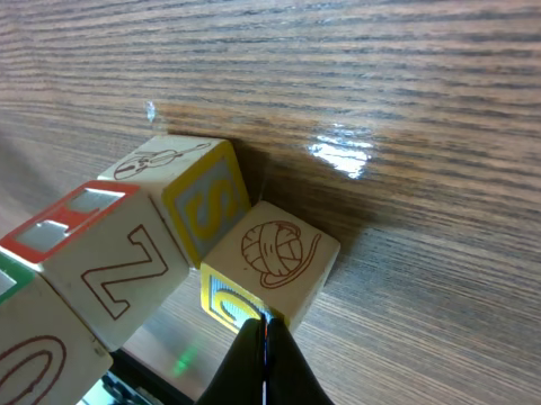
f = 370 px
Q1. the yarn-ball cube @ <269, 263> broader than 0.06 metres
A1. no

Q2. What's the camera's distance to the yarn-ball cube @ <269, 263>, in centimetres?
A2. Looks like 10.1 centimetres.

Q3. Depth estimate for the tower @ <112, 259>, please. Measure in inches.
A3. About 3.4 inches.

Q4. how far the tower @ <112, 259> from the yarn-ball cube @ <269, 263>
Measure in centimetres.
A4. Straight line: 4.0 centimetres.

